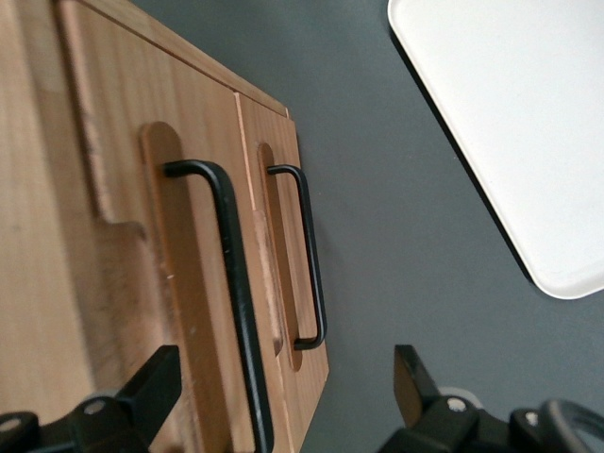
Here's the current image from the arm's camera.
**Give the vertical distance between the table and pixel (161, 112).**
26.6 cm

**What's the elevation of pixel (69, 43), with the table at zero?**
31.2 cm

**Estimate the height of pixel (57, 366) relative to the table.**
33.6 cm

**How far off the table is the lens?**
43.4 cm

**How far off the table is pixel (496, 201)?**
0.0 cm

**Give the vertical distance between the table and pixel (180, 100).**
24.6 cm

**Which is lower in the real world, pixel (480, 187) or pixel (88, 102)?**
Pixel (480, 187)

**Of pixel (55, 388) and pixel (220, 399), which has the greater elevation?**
Pixel (55, 388)

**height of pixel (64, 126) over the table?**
32.2 cm

